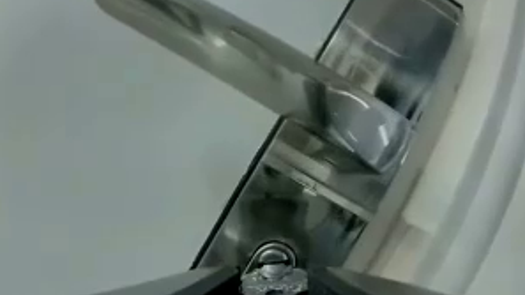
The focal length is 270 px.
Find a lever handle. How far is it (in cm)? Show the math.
Pixel: (209, 37)
Endpoints: (232, 85), (264, 32)
Apparent size = sqrt((264 - 232)**2 + (85 - 32)**2) = 62 px
Real size ~ 2.0 cm
Distance from the camera = focal length * real size / apparent size = 270 * 2.0 / 62 = 8.7 cm
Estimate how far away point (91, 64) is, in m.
0.15
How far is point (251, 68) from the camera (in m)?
0.08
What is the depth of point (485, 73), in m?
0.12
